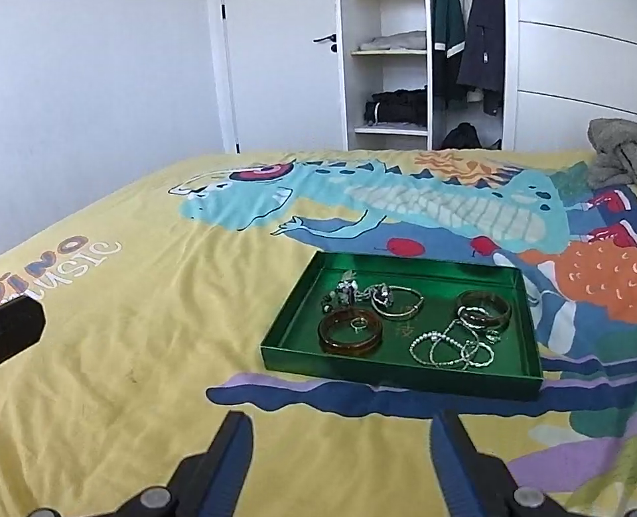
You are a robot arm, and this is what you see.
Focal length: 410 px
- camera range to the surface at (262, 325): 51.3 cm
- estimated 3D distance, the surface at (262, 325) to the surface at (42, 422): 31.1 cm
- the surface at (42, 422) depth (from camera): 37.4 cm
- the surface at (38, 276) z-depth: 72.5 cm
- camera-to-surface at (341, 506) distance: 28.7 cm
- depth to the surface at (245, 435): 10.2 cm
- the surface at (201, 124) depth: 259.7 cm
